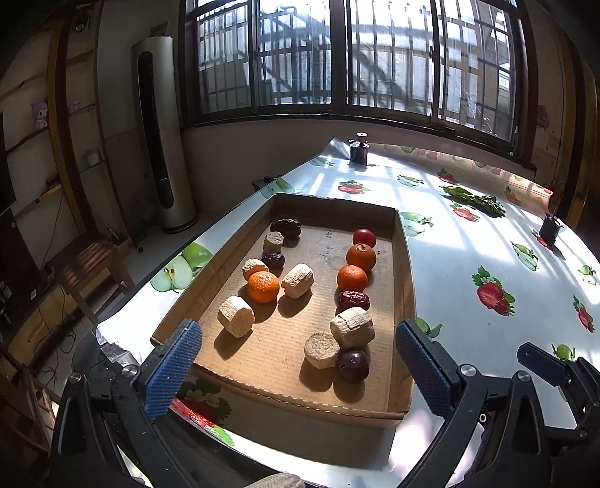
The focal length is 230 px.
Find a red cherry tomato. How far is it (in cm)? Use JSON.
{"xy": [363, 236], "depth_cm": 28.9}
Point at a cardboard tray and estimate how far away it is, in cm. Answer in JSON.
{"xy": [265, 365], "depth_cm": 17.8}
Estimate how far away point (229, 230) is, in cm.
32.6
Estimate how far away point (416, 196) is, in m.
0.465
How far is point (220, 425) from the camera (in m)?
0.130
